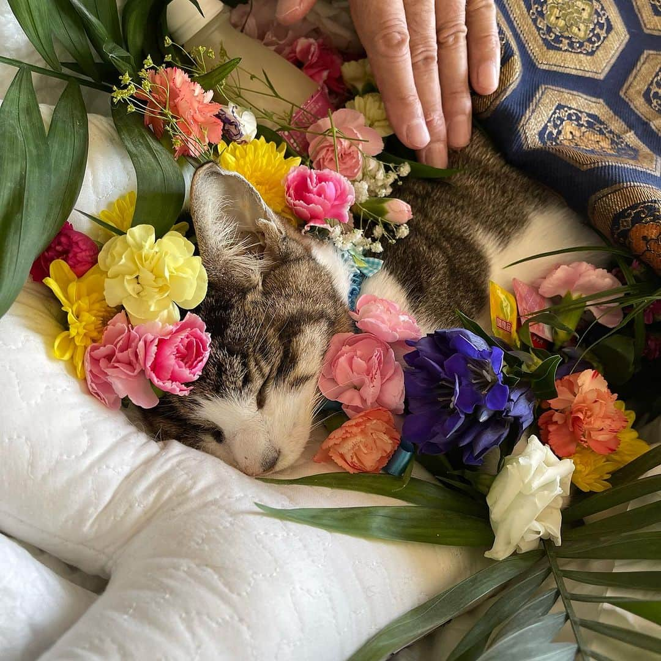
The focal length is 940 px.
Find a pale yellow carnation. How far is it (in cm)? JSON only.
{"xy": [153, 275], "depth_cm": 49.0}
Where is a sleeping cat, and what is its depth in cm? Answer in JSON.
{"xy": [313, 286], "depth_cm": 57.6}
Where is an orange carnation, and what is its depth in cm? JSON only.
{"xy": [582, 415], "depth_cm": 52.0}
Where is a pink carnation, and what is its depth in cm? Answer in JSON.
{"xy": [118, 366], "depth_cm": 49.2}
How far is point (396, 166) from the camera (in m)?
0.63
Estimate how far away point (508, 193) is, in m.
0.64
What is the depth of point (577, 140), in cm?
61.3
